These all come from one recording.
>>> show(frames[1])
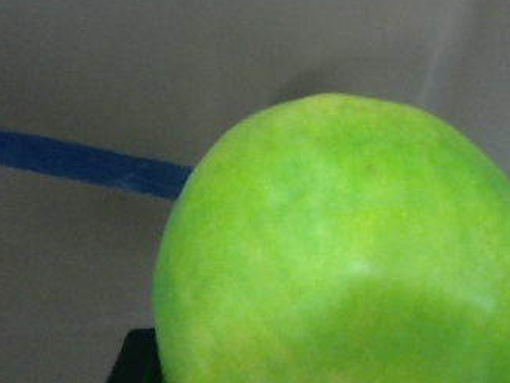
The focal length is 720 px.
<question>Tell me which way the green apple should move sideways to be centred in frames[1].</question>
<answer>Left</answer>
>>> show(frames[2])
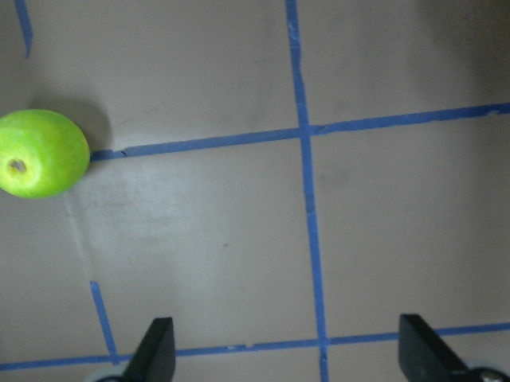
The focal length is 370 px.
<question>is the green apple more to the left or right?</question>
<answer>Left</answer>
